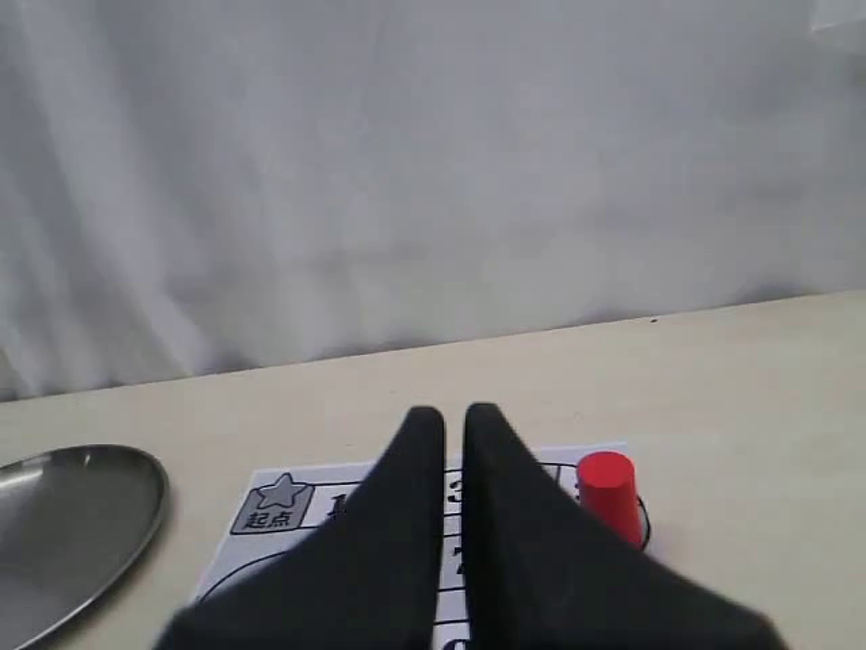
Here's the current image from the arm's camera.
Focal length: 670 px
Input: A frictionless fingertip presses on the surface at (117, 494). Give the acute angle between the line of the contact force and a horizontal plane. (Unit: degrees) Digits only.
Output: 86
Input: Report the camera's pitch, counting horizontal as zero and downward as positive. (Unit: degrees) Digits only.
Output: 24
